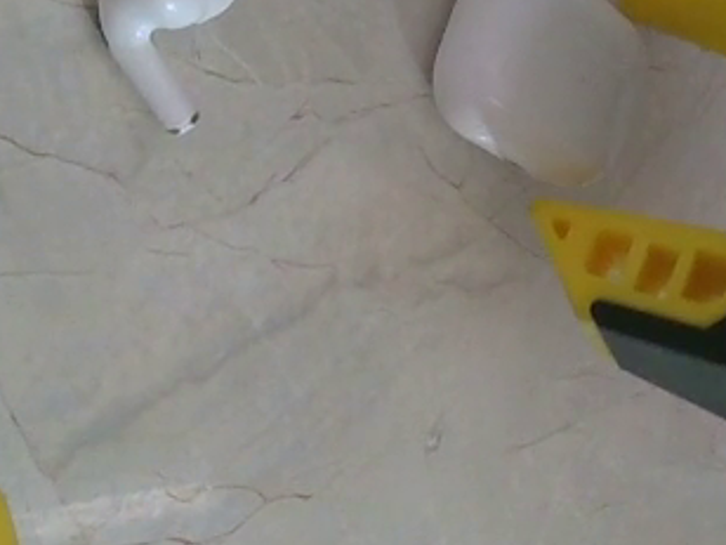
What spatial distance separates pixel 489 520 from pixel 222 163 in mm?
129

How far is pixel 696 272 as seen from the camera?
18.1 cm

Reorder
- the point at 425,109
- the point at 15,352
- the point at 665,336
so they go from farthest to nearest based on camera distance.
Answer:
the point at 425,109
the point at 665,336
the point at 15,352

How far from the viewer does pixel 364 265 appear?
20.0 centimetres

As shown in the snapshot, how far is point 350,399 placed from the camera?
0.206m

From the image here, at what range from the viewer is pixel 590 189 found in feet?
0.809

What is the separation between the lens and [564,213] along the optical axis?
20.5cm

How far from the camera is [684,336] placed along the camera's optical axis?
0.175m

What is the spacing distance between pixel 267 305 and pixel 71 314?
4.0 centimetres

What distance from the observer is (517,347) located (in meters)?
0.241

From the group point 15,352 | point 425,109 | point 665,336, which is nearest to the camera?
point 15,352

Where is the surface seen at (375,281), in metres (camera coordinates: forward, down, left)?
(0.203, 0.002, -0.003)

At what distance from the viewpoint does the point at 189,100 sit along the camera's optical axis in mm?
164

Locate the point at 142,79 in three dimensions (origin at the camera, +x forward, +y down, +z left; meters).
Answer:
(0.152, -0.032, 0.036)

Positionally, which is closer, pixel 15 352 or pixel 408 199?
pixel 15 352

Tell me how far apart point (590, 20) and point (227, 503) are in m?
0.130

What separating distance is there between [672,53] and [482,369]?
108 mm

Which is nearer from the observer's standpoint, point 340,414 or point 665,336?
point 665,336

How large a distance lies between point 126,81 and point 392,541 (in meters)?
0.127

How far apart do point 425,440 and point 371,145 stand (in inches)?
2.95

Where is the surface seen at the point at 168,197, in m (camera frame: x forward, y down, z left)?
(0.166, -0.014, 0.034)

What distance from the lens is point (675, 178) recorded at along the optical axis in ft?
0.898

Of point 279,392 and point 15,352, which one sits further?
point 279,392
